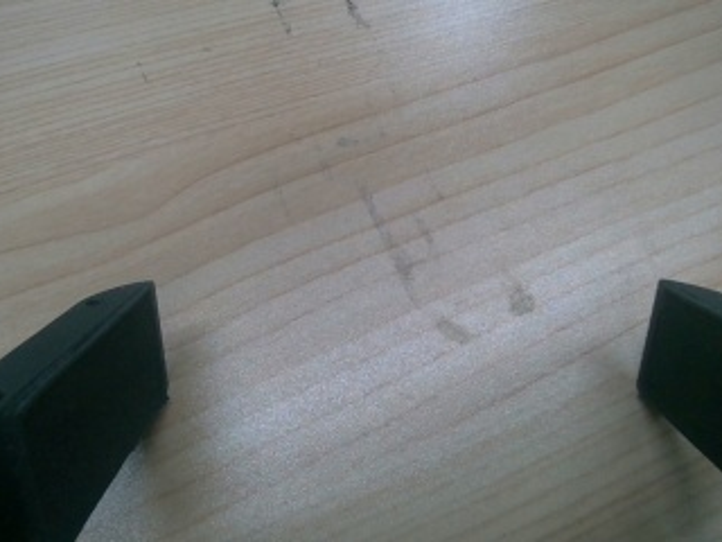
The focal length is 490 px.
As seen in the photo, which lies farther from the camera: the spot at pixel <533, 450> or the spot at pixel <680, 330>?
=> The spot at pixel <533, 450>.
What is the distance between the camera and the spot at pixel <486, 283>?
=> 11.7 centimeters.
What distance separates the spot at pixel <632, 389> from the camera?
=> 10.8 centimeters.
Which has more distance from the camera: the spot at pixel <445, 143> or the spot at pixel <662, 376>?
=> The spot at pixel <445, 143>.
